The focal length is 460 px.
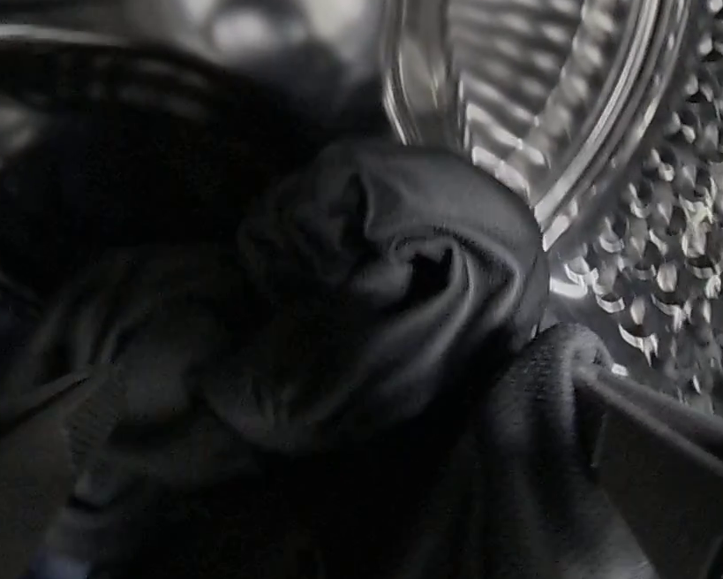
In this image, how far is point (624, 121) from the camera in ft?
0.882

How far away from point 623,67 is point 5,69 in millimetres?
346

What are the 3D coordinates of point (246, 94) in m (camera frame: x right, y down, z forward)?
(-0.045, -0.075, 0.164)

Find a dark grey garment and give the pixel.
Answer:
[396,288]

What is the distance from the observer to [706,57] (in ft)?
0.693

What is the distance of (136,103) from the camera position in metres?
0.163

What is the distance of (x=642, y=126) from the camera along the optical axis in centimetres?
26.4

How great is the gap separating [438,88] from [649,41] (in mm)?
163

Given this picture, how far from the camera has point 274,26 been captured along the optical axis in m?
0.145

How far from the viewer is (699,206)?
237mm

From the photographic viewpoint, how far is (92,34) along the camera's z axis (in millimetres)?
134

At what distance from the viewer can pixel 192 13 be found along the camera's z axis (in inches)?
5.28

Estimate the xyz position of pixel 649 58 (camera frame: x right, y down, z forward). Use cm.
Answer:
(18.8, -13.2, 24.0)
